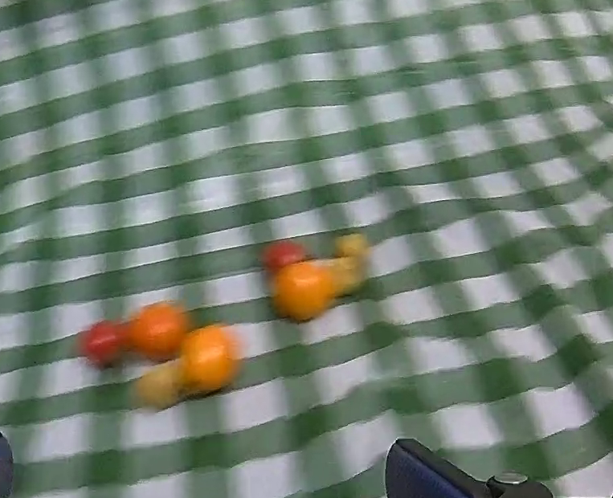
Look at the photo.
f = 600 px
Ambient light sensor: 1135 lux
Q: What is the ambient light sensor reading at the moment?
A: The ambient light sensor reads 1135 lux.
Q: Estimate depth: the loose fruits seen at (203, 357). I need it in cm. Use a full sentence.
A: The estimated depth of the loose fruits seen at (203, 357) from the camera is 35.7 centimeters.
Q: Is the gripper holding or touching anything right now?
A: Nothing that can be seen
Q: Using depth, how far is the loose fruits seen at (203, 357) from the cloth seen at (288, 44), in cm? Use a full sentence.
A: In the real scene, the loose fruits seen at (203, 357) and the cloth seen at (288, 44) are separated by 36.3 centimeters, point to point.
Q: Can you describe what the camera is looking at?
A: A green and white checked cloth fills the view, with small round objects in red, orange and dull yellow sitting on it in two loose clusters. They look like small fruits or tomatoes, though the picture is a bit blurry. Dark parts of what is probably the gripper show at the bottom edge.
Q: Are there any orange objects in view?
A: Yes, there are round orange objects in view.
